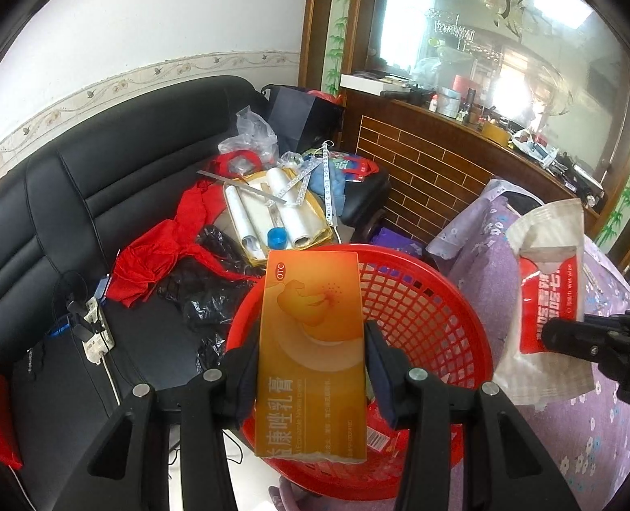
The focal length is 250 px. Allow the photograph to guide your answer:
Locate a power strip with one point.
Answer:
(96, 346)

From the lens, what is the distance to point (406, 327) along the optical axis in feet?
0.813

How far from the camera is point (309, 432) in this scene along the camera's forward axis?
0.079 m

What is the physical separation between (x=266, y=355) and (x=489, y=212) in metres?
0.530

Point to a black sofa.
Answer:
[94, 186]

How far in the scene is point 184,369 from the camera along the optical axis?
464mm

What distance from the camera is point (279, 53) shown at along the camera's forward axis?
1065 mm

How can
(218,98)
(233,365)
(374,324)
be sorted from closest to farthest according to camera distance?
(233,365)
(374,324)
(218,98)

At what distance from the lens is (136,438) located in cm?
4.1

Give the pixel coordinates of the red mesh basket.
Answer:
(423,311)

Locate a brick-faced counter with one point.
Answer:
(439, 169)

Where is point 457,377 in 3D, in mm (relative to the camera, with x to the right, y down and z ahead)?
(129, 110, 180)

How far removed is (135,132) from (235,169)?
0.394 metres

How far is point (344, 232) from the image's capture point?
73.1 cm

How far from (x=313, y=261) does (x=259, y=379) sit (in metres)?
0.062

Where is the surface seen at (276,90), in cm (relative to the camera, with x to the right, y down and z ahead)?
(-15.1, -65.9, 83.2)

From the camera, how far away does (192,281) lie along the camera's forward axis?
1.961ft

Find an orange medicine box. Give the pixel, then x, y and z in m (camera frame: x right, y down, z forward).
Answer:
[311,348], at (-0.001, 0.039, 0.100)

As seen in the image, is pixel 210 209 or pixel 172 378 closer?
pixel 172 378

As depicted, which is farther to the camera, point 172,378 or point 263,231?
point 263,231

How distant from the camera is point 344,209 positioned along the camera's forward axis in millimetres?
828

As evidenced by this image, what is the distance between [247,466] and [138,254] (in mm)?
774
